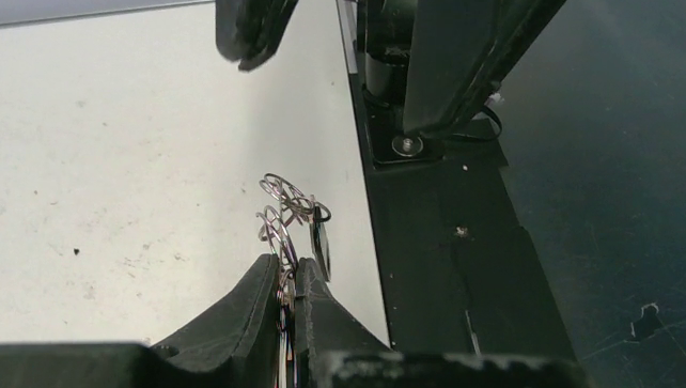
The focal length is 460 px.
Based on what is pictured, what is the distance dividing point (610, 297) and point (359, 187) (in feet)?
0.740

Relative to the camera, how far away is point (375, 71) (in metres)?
0.460

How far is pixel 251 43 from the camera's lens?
0.081 meters

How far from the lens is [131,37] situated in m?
0.607

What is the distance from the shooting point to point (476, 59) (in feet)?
0.319

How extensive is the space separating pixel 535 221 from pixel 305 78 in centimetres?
29.5

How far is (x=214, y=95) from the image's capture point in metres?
0.533

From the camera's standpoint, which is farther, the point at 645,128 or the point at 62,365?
the point at 645,128

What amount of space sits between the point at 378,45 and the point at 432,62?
0.309 meters

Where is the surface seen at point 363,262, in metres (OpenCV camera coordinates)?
(0.017, 0.059, 0.400)

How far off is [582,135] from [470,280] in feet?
0.687

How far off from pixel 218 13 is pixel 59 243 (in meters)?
0.418

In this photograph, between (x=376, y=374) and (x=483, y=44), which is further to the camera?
(x=483, y=44)

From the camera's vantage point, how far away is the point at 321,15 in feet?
2.040

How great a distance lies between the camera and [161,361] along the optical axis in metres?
0.039

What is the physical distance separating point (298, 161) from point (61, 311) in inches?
10.08

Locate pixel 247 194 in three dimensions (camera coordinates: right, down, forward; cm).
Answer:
(-9.4, 0.0, 44.6)

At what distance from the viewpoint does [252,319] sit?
0.090 metres

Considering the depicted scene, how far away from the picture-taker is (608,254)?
0.400m

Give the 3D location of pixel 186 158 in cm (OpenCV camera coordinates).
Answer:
(-16.5, -3.7, 47.6)

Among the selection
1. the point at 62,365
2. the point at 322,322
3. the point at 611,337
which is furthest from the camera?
the point at 611,337

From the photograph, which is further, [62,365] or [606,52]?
[606,52]

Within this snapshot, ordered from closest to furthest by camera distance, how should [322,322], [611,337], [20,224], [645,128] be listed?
[322,322]
[611,337]
[20,224]
[645,128]
